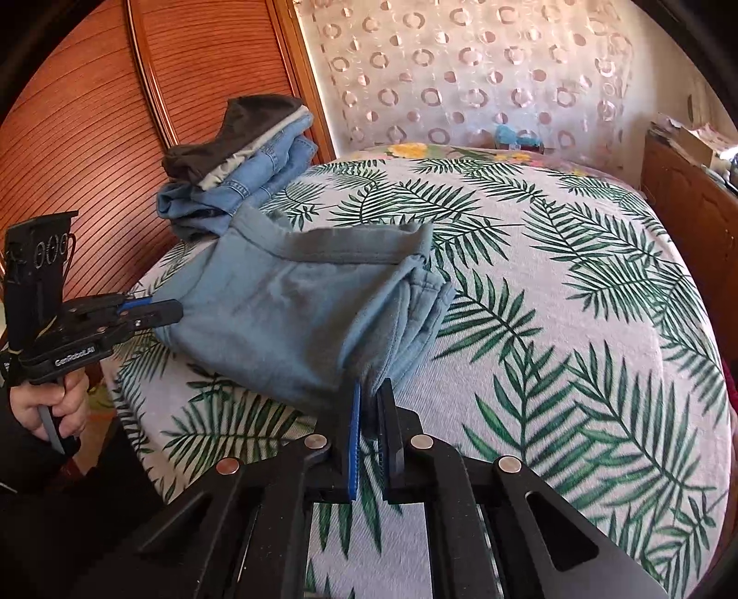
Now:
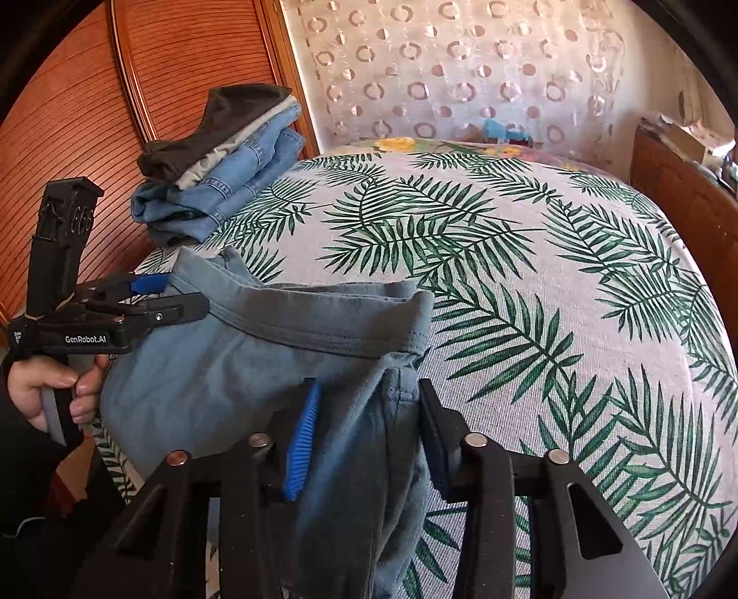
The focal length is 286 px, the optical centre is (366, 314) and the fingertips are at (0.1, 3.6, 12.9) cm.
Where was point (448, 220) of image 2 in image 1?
[435, 218]
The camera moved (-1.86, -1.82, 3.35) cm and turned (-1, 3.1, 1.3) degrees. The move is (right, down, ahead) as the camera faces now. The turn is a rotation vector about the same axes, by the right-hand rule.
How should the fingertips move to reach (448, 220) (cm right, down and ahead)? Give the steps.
Same point in image 1: (435, 218)
Lens distortion: small
Corrected for the turn = (435, 218) rotated by (1, -3.1, -1.3) degrees = (417, 212)
Disparity in x = 417 - 448 = -31 px
Pixels from centre = 417 - 366 = 51 px
Depth = (focal length * move right - pixels from centre * move ahead) / disparity = (286 * (-1.86) - 51 * 3.35) / (-31) = (-531.96 - 170.85) / (-31) = -702.81 / (-31) = 22.7 cm
Right of the camera ≈ 7.0 cm
Down from the camera ≈ -8.0 cm
From the fingertips = (right, down, depth) - fingertips = (7.0, -8.0, 22.7) - (0.1, 3.6, 12.9) = (6.9, -11.6, 9.8) cm
Is that point where the fingertips would close? no
